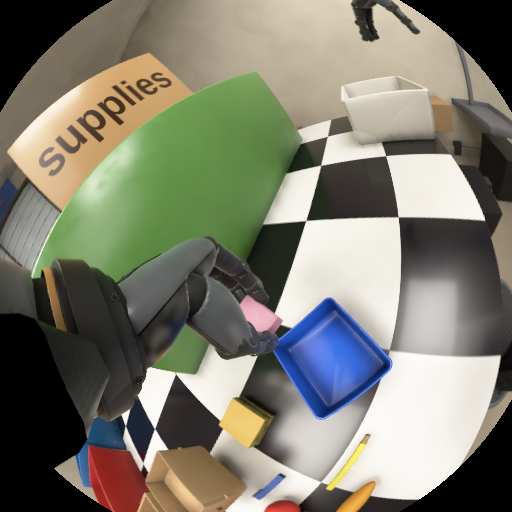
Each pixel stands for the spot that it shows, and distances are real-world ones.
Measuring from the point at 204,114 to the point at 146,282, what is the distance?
425mm

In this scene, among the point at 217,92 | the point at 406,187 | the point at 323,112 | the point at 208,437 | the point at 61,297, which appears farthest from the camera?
the point at 323,112

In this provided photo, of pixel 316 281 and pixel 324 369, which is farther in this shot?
pixel 316 281

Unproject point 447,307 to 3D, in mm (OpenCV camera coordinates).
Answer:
(269, 72, 134)

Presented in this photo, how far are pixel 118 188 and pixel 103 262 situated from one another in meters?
0.119

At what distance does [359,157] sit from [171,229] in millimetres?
517

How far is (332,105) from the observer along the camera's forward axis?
1.046m

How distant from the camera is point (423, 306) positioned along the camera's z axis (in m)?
0.163

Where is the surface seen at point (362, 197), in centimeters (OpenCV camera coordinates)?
(23.4, -12.8, 32.5)

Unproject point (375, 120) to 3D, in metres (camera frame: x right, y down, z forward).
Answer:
(0.342, -0.387, 0.316)

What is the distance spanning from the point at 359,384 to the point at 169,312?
25.0 centimetres

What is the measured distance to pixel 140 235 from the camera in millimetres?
246

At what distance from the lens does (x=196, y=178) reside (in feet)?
1.038

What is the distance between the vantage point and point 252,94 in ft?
1.355

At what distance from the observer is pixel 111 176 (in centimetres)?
19.5

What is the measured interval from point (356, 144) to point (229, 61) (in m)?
1.593

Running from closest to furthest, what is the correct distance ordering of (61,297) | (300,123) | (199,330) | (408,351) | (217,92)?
(61,297) < (199,330) < (408,351) < (217,92) < (300,123)

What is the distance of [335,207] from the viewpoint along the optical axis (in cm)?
35.8

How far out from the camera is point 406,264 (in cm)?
20.8

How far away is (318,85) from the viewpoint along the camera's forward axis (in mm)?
922

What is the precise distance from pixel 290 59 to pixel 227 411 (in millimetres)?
1970

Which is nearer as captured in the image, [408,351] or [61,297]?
[61,297]

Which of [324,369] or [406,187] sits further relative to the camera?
[406,187]
